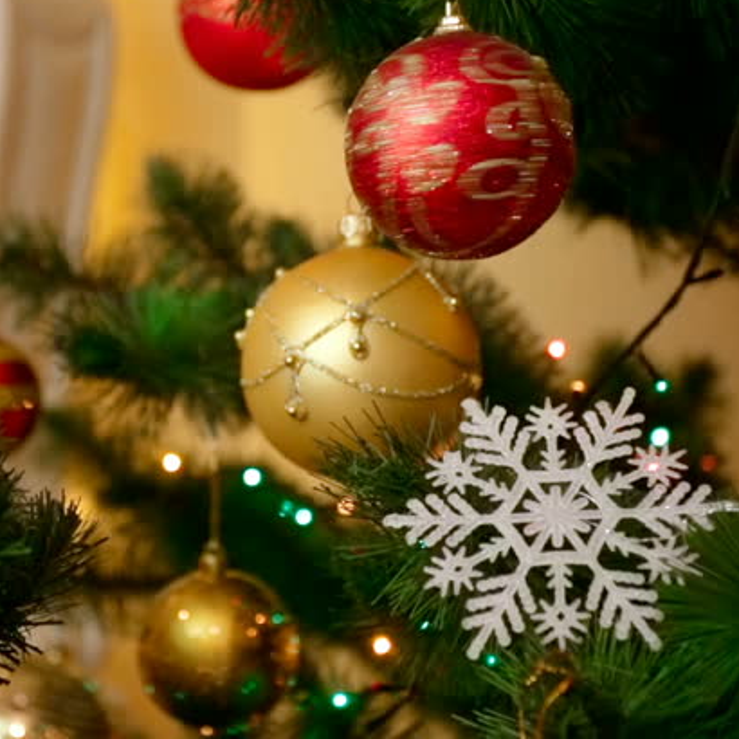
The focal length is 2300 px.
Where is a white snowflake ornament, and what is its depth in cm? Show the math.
Position in the image: (554, 523)
Endpoints: (388, 527), (709, 516)
Apparent size = √((709 − 388)² + (527 − 516)²) = 321 px
Physical size ≈ 9.2 cm
Distance from the camera = focal length × physical size / apparent size = 2300 × 9.2 / 321 = 65.9 cm
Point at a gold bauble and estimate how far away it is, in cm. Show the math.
Position in the image: (355, 348)
Endpoints: (244, 377), (471, 319)
Apparent size = √((471 − 244)² + (377 − 319)²) = 234 px
Physical size ≈ 8.6 cm
Distance from the camera = focal length × physical size / apparent size = 2300 × 8.6 / 234 = 84.5 cm
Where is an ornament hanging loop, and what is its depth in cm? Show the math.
Position in the image: (215, 529)
Endpoints: (213, 455), (213, 575)
Apparent size = 575 − 455 = 120 px
Physical size ≈ 5.4 cm
Distance from the camera = focal length × physical size / apparent size = 2300 × 5.4 / 120 = 103.5 cm
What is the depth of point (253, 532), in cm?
113.3
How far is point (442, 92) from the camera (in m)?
0.715
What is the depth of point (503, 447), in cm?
66.8
